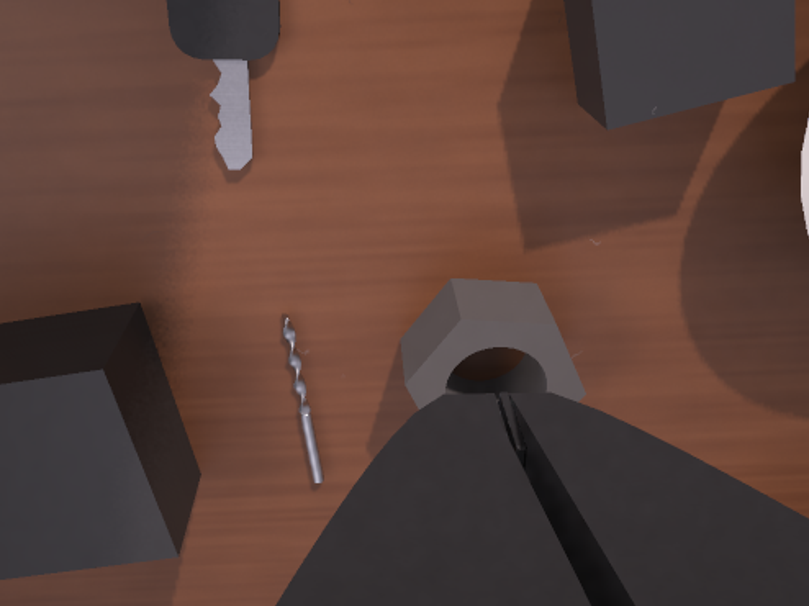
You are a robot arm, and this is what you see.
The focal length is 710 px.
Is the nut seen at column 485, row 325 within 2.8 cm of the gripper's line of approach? Yes
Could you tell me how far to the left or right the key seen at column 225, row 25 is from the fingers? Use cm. I'd say 5.0 cm left.
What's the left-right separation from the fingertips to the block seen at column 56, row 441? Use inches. Something like 3.7 in left.
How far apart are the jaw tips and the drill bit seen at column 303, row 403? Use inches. The drill bit seen at column 303, row 403 is 3.6 in away.
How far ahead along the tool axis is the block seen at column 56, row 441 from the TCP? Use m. About 0.042 m along the axis.
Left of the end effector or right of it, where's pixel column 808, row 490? Confirmed: right.
